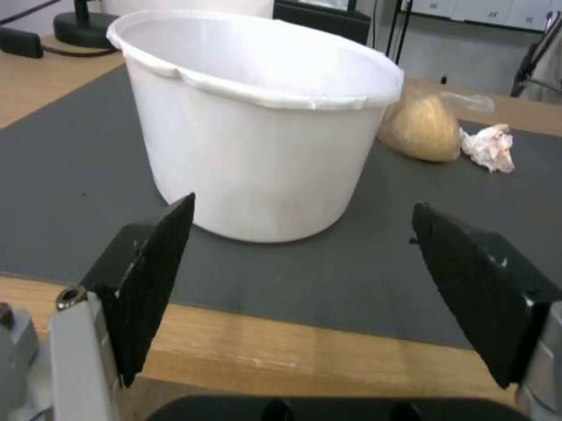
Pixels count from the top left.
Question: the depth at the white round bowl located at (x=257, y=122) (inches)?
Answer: Close to 5.5 inches.

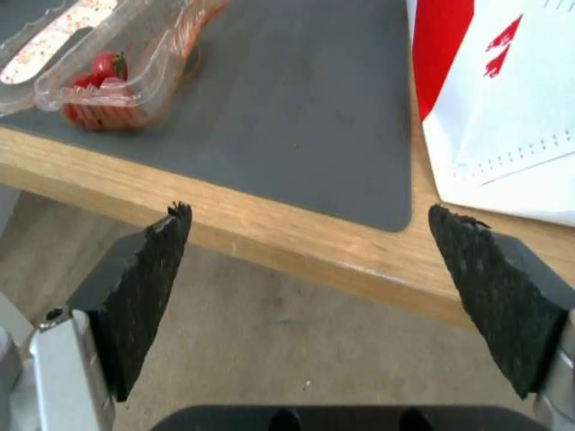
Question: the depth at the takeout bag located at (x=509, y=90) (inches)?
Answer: Close to 6.0 inches.

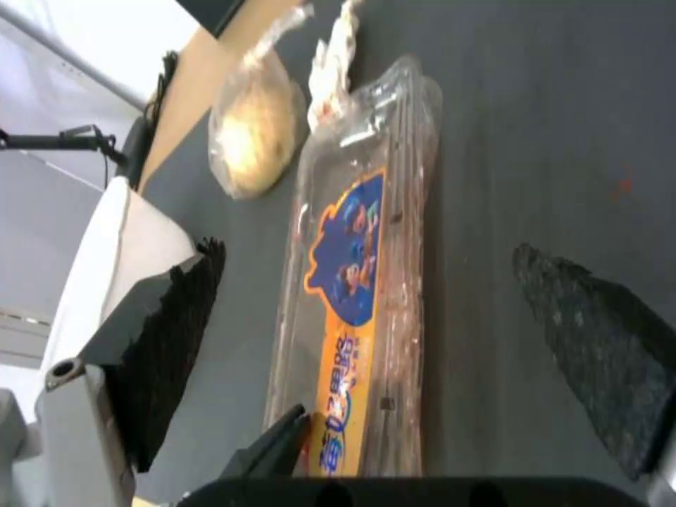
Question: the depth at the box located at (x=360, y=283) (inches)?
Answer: Close to 7.1 inches.

